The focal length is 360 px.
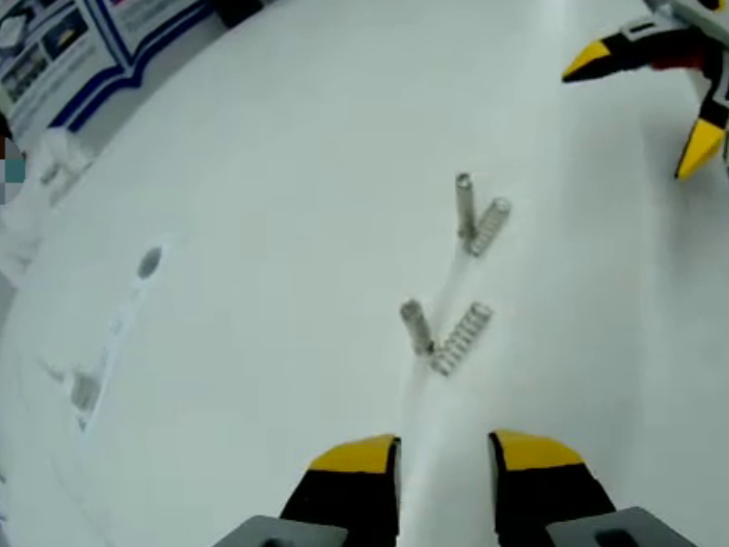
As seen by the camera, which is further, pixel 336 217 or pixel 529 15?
pixel 529 15

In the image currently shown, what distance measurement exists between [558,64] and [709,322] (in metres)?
0.376

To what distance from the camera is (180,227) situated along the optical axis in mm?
381

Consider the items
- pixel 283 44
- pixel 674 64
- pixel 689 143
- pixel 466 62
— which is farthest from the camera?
pixel 283 44

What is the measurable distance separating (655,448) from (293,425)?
0.243 meters

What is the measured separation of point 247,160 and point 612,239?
397 mm

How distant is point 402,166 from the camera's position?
32.4 cm

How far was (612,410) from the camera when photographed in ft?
0.560

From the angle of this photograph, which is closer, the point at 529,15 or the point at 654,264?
the point at 654,264

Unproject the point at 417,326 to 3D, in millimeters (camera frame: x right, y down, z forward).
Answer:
(28, 29, 191)

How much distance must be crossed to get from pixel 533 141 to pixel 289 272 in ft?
0.840

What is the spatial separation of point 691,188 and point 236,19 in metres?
1.434

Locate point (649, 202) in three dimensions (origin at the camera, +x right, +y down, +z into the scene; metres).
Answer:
(0.241, -0.063, 0.230)

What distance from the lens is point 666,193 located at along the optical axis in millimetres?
228

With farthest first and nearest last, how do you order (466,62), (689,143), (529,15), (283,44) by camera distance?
(283,44) > (529,15) > (466,62) > (689,143)

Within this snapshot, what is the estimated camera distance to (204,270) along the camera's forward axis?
331 mm

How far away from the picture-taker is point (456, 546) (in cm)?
16.2

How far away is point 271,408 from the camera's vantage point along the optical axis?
24.1cm

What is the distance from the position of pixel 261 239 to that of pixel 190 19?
2.263m

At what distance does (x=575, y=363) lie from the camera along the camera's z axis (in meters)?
0.194

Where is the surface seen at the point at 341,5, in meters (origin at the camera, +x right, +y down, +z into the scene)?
(-0.092, -0.653, 0.700)

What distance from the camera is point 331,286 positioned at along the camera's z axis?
27.8 cm

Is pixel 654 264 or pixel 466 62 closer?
pixel 654 264
